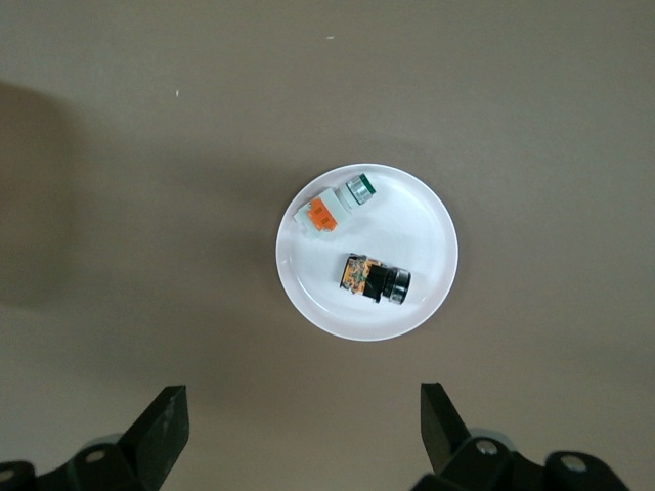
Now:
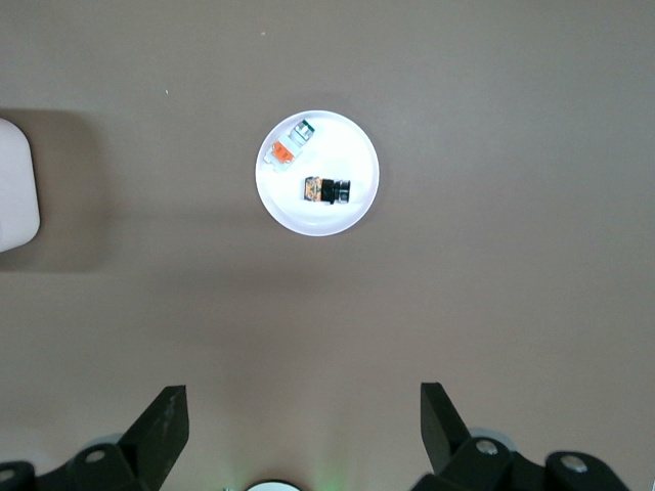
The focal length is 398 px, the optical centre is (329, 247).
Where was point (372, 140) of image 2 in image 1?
[453, 220]
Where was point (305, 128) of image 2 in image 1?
[362, 186]
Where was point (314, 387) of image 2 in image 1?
out of view
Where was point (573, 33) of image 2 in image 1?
out of view
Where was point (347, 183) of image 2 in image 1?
[406, 277]
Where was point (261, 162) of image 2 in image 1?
[289, 219]
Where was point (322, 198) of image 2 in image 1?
[366, 293]
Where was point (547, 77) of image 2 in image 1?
out of view
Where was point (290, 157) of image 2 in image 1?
[332, 224]
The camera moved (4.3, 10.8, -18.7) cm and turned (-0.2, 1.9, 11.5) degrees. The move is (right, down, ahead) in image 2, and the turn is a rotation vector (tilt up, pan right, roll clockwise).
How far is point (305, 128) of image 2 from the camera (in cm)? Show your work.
Match in image 1: (362, 186)
Lens distortion: small
Corrected for the turn = (362, 186) rotated by (0.2, -1.9, -11.5) degrees = (336, 181)
Shift in y = 181 - 128 = 53 px
Pixels from centre = 181 - 247 = -66 px
Depth = (focal length * move down - pixels from centre * move ahead) / shift = (398 * 10.8 - (-66) * (-18.7)) / 53 = (4298.4 - 1234.2) / 53 = 3064.2 / 53 = 57.8 cm
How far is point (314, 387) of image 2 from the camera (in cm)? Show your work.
Match in image 1: out of view, so can't triangulate
Depth ~ 68.1 cm
